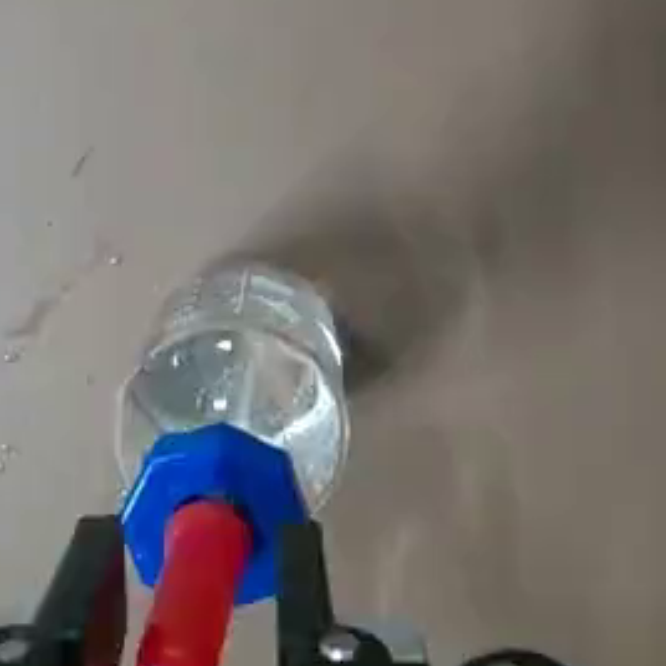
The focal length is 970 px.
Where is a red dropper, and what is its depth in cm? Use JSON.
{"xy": [207, 535], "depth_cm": 16.6}
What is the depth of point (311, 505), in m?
0.202
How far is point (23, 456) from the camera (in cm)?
29.5
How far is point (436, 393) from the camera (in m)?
0.288
